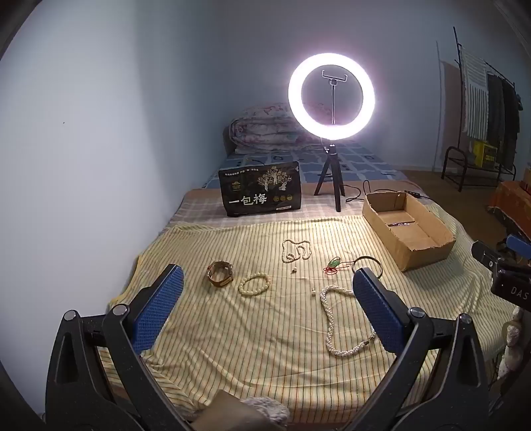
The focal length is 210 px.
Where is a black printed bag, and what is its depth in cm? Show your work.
Pixel: (261, 189)
Edges: (221, 193), (301, 184)
Size in the image = √((301 - 221)² + (193 - 184)²) = 81 px
Real size ≈ 24.2 cm
Distance = focal length · real size / size in the image = 210 · 24.2 / 81 = 62.7 cm
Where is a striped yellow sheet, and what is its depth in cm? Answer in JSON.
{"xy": [265, 365], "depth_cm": 24.4}
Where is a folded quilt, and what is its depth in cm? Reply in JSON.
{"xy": [262, 129], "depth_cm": 128.3}
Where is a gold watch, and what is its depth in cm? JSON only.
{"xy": [220, 273], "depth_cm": 42.1}
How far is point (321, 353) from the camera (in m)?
0.250
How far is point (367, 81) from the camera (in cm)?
45.4
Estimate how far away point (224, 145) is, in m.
1.308
